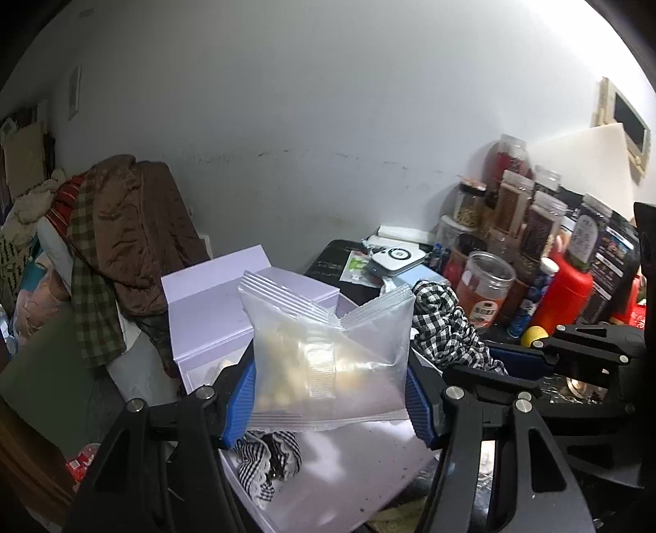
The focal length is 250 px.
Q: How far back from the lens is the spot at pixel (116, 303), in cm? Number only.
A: 45.9
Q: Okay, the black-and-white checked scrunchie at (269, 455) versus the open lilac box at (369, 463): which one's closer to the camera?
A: black-and-white checked scrunchie
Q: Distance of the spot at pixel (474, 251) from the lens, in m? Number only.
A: 0.346
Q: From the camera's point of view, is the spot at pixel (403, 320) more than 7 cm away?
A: Yes
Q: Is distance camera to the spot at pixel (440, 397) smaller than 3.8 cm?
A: No
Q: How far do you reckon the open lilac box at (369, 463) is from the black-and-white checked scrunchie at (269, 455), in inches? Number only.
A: 4.0
